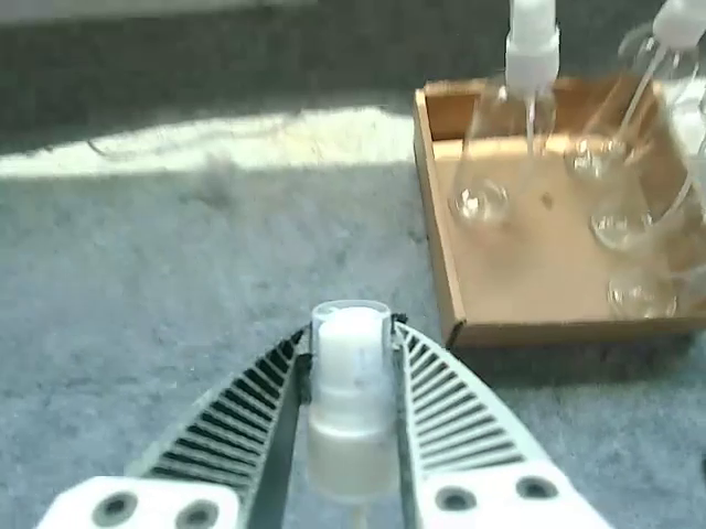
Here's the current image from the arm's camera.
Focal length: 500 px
Which one's nearer, the cardboard box at (x=441, y=254) or the spot at (x=270, y=251)?
(1) the cardboard box at (x=441, y=254)
(2) the spot at (x=270, y=251)
Answer: (1) the cardboard box at (x=441, y=254)
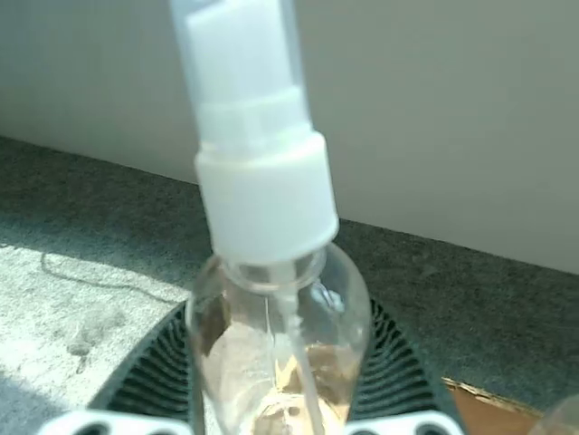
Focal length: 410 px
Which one's nearer, the spot at (x=83, y=176) or the spot at (x=543, y=385)?
(1) the spot at (x=543, y=385)
(2) the spot at (x=83, y=176)
Answer: (1) the spot at (x=543, y=385)
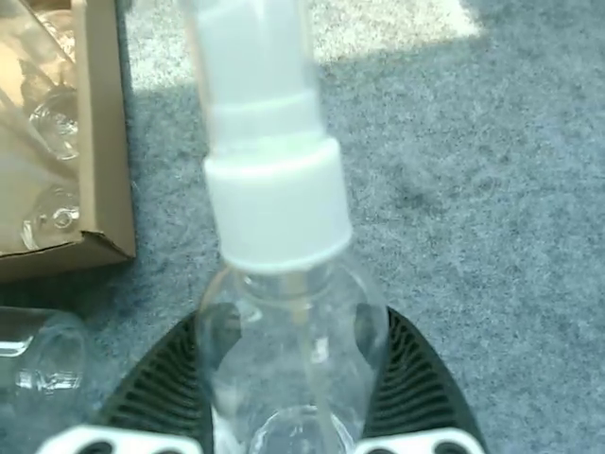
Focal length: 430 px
Which one's nearer, the spot at (x=572, y=224) or the capped bottle at (x=288, y=397)?
(1) the spot at (x=572, y=224)
(2) the capped bottle at (x=288, y=397)
Answer: (2) the capped bottle at (x=288, y=397)
